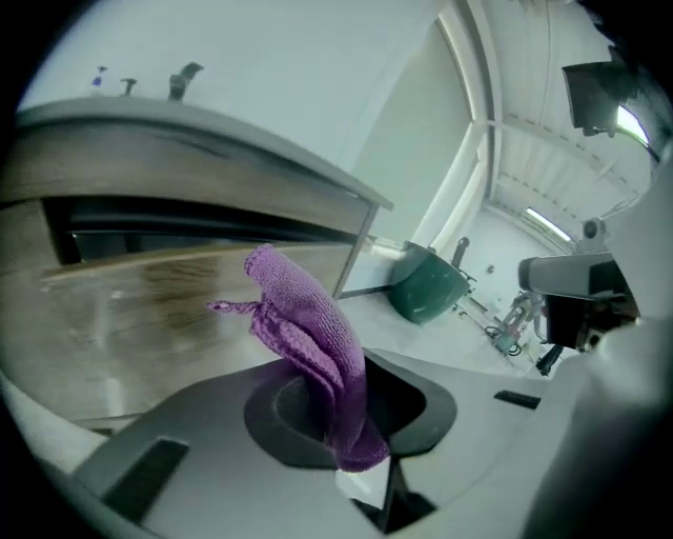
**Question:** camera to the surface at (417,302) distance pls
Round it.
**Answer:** 1.4 m.

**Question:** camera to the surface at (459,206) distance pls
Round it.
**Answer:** 2.5 m.

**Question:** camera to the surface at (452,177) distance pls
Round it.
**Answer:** 1.7 m.

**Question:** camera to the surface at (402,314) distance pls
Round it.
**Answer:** 1.6 m.

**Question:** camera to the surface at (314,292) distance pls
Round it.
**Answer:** 0.1 m.

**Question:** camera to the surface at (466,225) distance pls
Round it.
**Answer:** 3.0 m.

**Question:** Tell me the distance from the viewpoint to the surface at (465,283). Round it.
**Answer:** 1.1 m.

